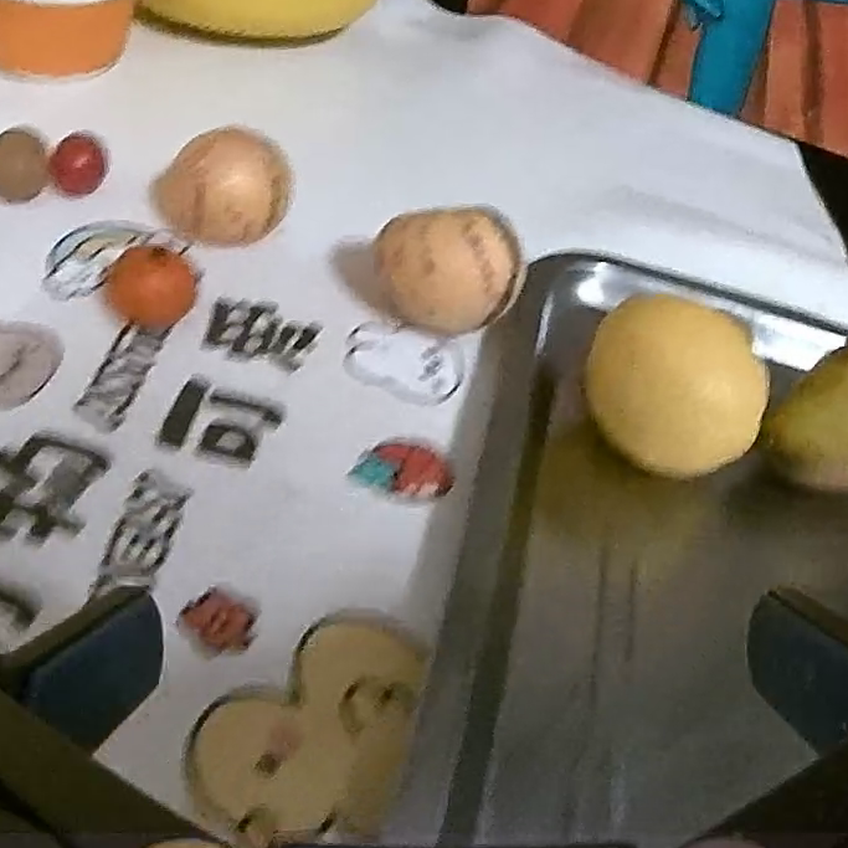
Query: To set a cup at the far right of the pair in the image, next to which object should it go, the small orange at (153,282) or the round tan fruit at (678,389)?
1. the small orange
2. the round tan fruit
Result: 2
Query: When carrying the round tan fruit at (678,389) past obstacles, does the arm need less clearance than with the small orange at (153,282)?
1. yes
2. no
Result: 2
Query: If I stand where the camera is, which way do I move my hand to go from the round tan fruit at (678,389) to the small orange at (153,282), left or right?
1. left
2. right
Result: 1
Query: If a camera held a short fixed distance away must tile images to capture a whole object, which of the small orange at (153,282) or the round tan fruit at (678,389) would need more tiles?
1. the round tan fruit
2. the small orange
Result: 1
